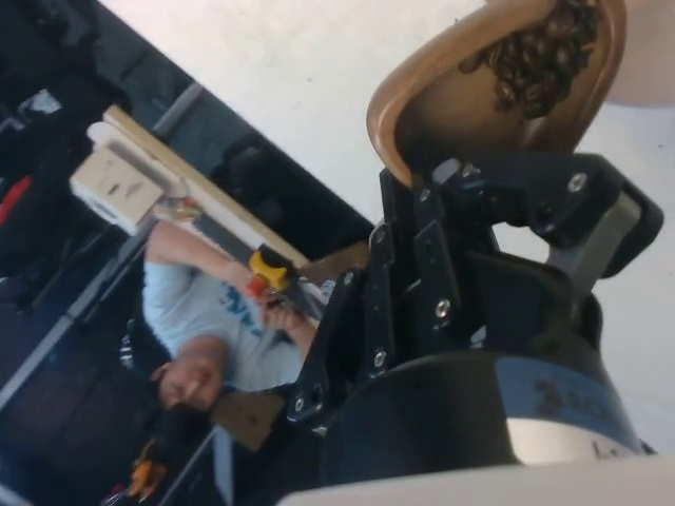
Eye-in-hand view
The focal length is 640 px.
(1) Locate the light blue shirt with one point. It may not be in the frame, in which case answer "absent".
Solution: 206,317
